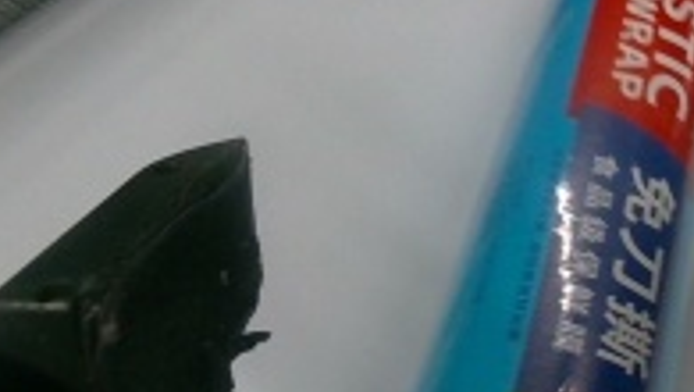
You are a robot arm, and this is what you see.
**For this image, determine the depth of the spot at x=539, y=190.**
18.2 centimetres

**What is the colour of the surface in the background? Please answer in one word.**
White

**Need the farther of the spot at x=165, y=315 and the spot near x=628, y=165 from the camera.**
the spot near x=628, y=165

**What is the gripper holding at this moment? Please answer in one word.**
Nothing

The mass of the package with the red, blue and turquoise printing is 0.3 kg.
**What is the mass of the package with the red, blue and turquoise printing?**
The mass of the package is 0.3 kg.

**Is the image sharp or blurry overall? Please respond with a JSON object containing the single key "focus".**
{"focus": "blurry"}

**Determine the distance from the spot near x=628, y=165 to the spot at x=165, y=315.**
13.7 centimetres

